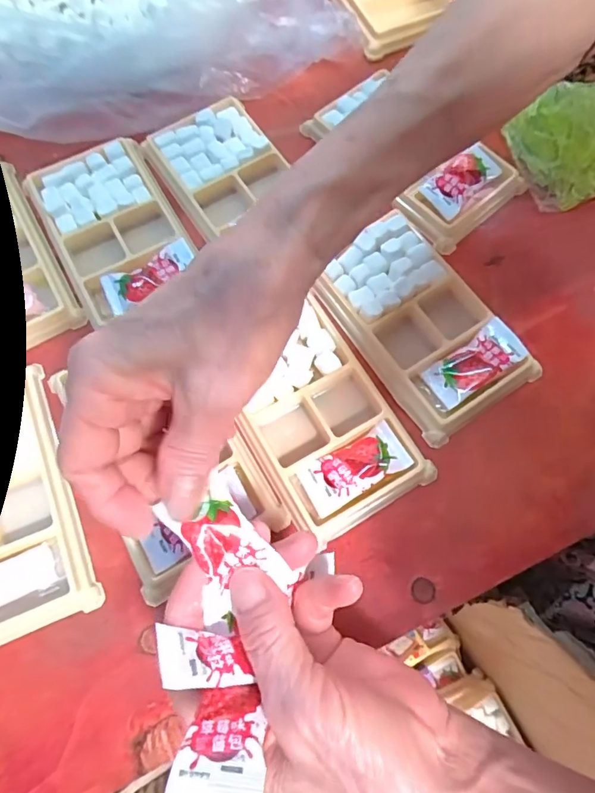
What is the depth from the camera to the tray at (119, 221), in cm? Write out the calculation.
Opposite edges: (52, 164), (123, 312)
Actual size parallel to the image plane: about 10.5 cm
Size in pixels = sqrt((123 - 52)^2 + (312 - 164)^2) = 164 px
Focal length: about 470 px
Depth = focal length * actual size / size in pixels = 470 * 10.5 / 164 = 30.1 cm
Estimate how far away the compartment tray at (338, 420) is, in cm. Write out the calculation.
Opposite edges: (305, 303), (432, 482)
Actual size parallel to the image plane: about 12.0 cm
Size in pixels = sqrt((432 - 305)^2 + (482 - 303)^2) = 219 px
Depth = focal length * actual size / size in pixels = 470 * 12.0 / 219 = 25.8 cm
